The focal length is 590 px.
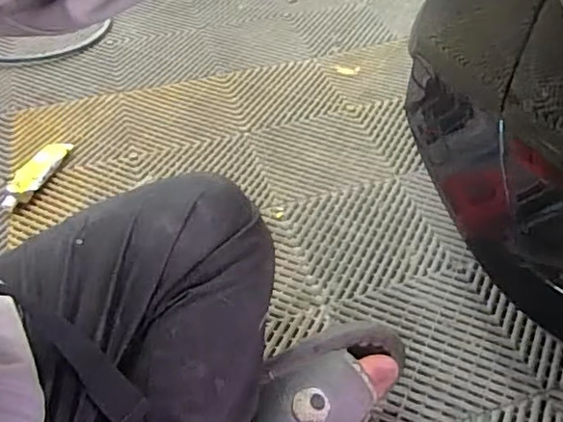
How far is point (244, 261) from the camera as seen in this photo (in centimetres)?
56.8

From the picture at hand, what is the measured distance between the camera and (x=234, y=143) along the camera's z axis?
1.067 metres

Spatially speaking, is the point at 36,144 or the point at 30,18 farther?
the point at 36,144

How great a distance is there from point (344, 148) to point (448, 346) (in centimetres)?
42.6

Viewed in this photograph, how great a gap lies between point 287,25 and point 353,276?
0.745 m

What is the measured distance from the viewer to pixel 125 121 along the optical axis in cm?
108.6

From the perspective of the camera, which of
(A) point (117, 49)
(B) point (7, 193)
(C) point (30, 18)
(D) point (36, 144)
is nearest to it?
(C) point (30, 18)

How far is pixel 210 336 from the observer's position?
553 millimetres

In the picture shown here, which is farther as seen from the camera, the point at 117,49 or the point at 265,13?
the point at 265,13

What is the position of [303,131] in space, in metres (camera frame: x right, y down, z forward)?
(0.041, -0.149, 1.102)

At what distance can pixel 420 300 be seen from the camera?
0.817 m

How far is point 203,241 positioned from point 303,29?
940 mm

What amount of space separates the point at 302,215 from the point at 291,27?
2.005 ft

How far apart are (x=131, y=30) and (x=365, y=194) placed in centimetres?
68.5

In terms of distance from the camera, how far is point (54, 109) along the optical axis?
3.564ft

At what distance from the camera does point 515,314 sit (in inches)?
31.32

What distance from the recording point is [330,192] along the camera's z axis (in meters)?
0.977

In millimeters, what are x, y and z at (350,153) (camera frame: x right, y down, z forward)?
(124, -103, 1049)

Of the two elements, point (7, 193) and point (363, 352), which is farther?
point (7, 193)

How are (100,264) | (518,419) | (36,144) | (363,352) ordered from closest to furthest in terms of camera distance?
(100,264), (363,352), (518,419), (36,144)

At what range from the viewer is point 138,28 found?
1.316 meters

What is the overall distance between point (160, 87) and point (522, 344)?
0.807 m

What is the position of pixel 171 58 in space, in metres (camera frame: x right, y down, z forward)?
(-0.233, -0.324, 1.251)
